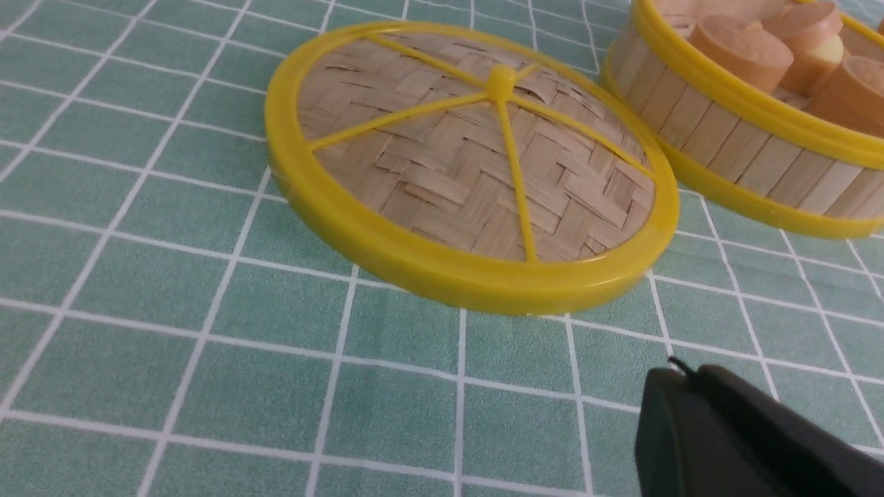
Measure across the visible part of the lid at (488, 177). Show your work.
True span: about 20.5 cm
Edges: (269, 87), (663, 250)
Span in pixels = sqrt((663 - 269)^2 + (250 - 87)^2) = 426 px
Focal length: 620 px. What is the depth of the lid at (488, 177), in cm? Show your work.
Distance = focal length * true span / span in pixels = 620 * 20.5 / 426 = 29.8 cm
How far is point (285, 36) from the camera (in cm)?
37.7
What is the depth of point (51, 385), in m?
0.197
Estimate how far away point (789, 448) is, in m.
0.089
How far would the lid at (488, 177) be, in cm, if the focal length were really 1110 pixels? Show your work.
Distance = focal length * true span / span in pixels = 1110 * 20.5 / 426 = 53.4 cm
